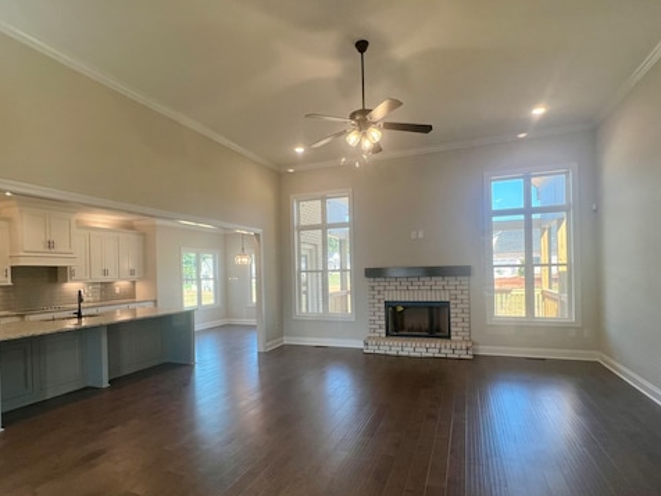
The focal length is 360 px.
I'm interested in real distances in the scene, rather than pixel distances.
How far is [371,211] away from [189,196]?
312 cm

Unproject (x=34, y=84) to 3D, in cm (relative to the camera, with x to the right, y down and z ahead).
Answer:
(-272, -149, 345)

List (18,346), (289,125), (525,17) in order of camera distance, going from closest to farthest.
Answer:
(525,17), (18,346), (289,125)

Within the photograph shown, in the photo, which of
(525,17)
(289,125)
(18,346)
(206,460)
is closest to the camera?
(206,460)

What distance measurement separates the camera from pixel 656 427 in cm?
298

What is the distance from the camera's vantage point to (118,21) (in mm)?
3140

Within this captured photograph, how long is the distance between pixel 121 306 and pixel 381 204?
5.66 metres

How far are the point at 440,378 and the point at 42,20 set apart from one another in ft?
17.6

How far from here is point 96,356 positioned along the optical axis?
4402mm

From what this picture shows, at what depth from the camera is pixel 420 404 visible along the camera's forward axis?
3617 mm

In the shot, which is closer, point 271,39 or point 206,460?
point 206,460

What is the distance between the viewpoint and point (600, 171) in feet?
17.2

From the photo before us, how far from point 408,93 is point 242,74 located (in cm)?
190

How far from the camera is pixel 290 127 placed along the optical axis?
208 inches

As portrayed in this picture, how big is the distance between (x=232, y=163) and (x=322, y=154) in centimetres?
157

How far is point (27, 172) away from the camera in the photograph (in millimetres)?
3359

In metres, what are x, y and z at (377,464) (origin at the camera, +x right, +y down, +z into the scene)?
(0.33, 1.55, 2.46)

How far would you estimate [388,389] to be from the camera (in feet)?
13.5

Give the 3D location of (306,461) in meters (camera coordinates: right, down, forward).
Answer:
(-0.17, 1.56, 2.52)

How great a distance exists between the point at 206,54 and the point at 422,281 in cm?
455

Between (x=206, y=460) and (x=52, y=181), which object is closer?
(x=206, y=460)

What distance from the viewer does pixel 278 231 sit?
23.6 feet

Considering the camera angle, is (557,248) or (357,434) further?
(557,248)
